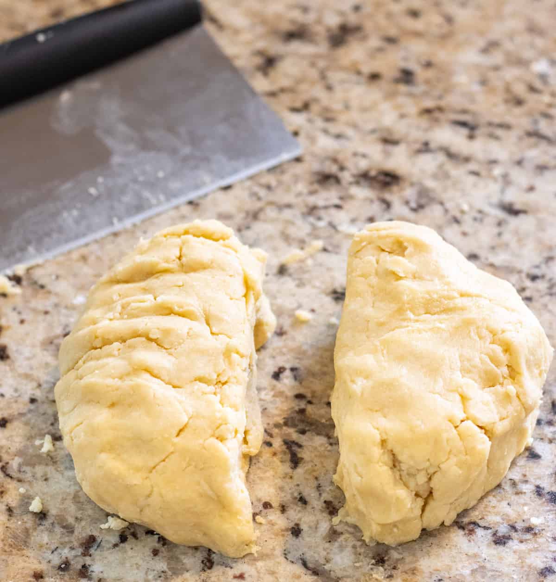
depth difference (the dough crumb near (303, 252) farther than the pale yellow dough near (172, 386)) (inches):
3.4
the surface at (120, 475) range from camera (inches):
12.4
the pale yellow dough near (172, 386) to the dough crumb near (303, 252) straight line (inches):
4.1
nearest to cam (the surface at (470, 3)|the surface at (503, 228)):
surface at (503, 228)
the surface at (528, 137) distance from lens (inches):
18.0
